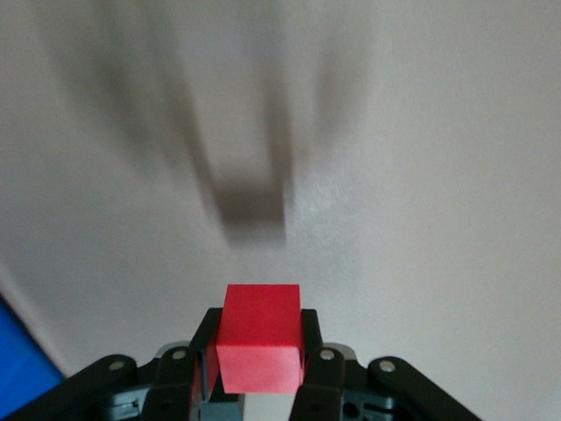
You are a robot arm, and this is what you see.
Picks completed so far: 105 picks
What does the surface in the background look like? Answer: Plain, pale grey-white
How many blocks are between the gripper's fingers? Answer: There is one block between the fingers.
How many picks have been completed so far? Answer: 105 picks
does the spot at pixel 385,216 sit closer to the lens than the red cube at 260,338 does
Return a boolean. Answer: false
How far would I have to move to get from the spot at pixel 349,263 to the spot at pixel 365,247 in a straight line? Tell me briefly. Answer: It's about 0.016 m.
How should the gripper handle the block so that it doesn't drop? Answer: Keep a firm, steady grip on both sides
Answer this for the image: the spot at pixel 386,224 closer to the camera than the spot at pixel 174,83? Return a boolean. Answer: false
